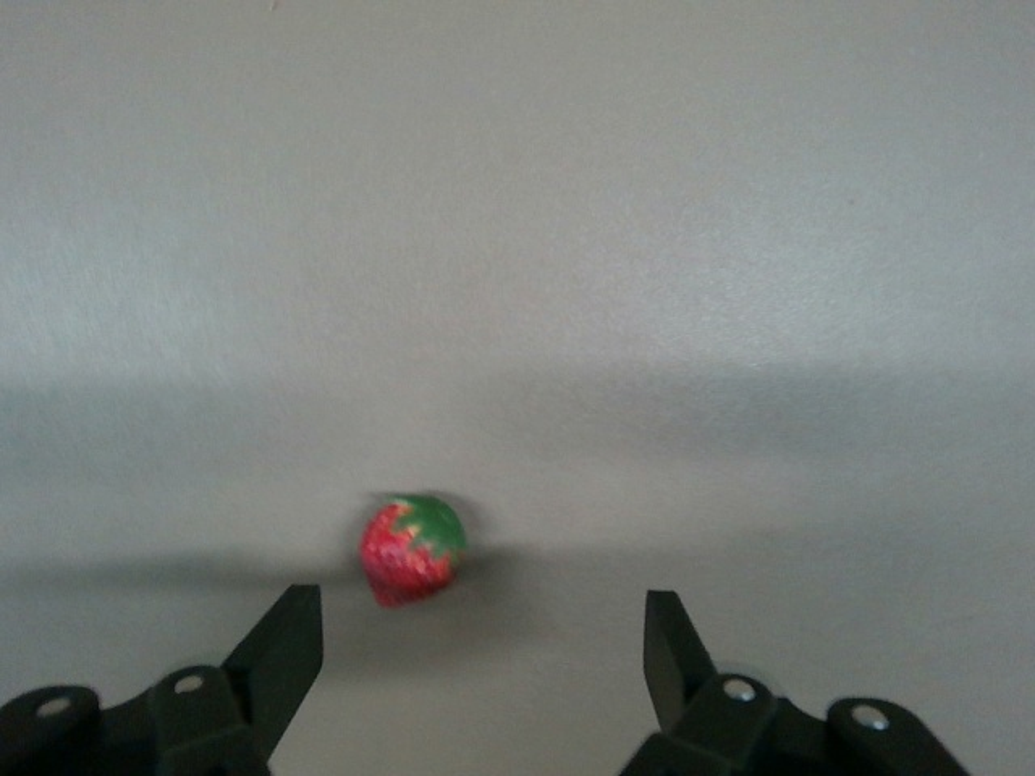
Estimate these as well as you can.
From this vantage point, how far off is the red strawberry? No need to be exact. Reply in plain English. The red strawberry sits about 19cm away.
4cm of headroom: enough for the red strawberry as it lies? Yes.
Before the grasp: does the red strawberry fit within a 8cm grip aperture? Yes.
